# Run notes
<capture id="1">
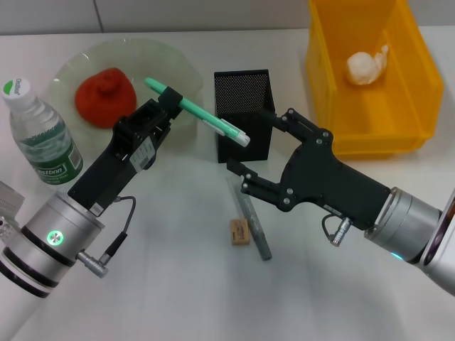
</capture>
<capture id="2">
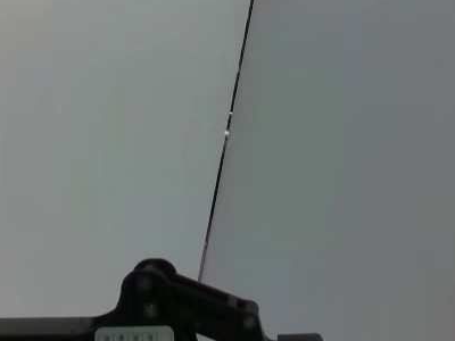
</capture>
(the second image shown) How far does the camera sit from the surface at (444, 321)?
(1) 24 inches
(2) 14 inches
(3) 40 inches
1
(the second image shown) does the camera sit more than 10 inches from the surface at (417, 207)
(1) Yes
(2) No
1
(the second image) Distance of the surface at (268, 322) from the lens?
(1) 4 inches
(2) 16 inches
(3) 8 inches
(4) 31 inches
4
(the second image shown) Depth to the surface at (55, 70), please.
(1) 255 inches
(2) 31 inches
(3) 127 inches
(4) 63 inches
2
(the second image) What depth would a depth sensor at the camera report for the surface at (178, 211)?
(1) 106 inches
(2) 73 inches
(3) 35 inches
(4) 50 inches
3
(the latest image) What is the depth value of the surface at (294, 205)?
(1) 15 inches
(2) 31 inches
2
